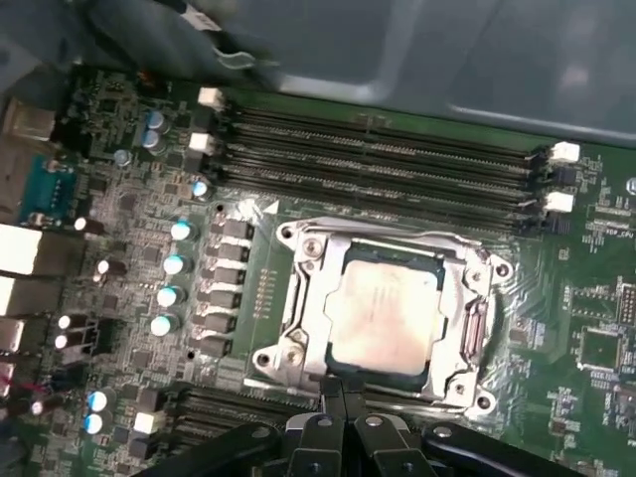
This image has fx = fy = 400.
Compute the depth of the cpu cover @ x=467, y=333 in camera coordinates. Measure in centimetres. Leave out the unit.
16.2
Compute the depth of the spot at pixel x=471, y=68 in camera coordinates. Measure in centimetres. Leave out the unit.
14.1
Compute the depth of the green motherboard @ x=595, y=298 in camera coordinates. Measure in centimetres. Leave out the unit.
16.7
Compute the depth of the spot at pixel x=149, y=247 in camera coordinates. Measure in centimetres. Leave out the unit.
17.6
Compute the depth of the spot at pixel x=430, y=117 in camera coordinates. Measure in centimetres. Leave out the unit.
17.7
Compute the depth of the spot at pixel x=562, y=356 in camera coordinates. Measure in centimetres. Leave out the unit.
16.5
